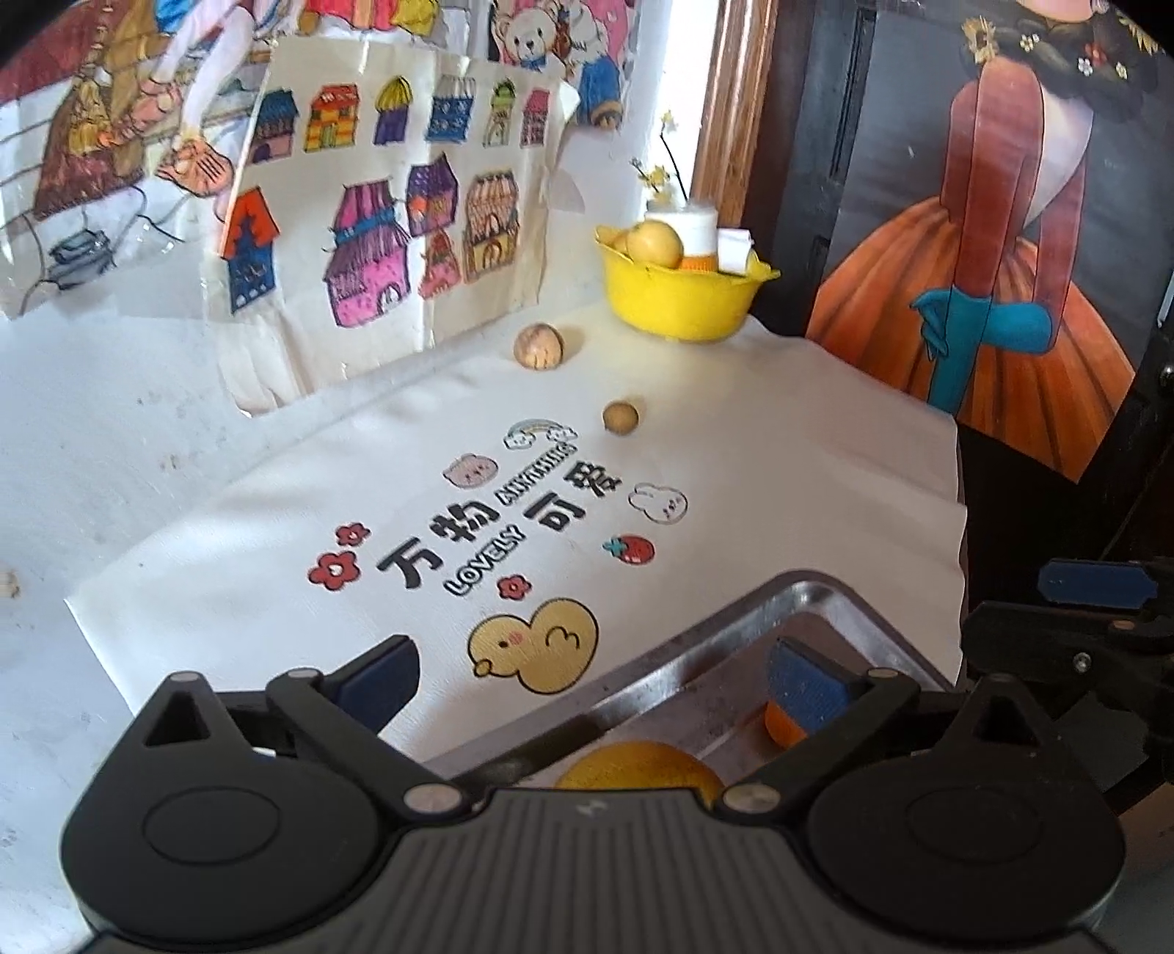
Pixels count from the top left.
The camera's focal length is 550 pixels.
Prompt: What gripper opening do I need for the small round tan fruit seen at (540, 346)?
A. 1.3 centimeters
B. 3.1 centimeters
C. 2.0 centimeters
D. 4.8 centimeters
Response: D

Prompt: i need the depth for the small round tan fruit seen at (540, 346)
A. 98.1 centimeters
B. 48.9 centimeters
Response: B

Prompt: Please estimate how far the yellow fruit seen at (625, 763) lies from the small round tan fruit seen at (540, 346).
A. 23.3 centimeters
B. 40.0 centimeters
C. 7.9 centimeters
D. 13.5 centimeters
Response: B

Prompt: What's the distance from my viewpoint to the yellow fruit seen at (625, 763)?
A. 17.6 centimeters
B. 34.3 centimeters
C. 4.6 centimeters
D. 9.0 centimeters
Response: A

